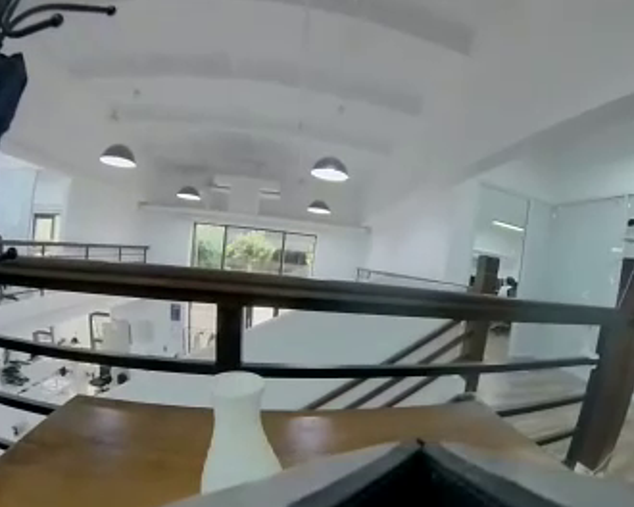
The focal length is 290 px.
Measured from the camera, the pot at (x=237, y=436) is 0.9 feet away.
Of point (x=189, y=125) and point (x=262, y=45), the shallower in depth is point (x=262, y=45).
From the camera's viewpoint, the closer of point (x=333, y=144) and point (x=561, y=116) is point (x=561, y=116).
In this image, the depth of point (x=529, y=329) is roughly 10.3 feet.
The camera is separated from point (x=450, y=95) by 10.2 feet.
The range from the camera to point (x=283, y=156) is 18.7 feet.
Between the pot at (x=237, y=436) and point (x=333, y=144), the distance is 17.3 feet.
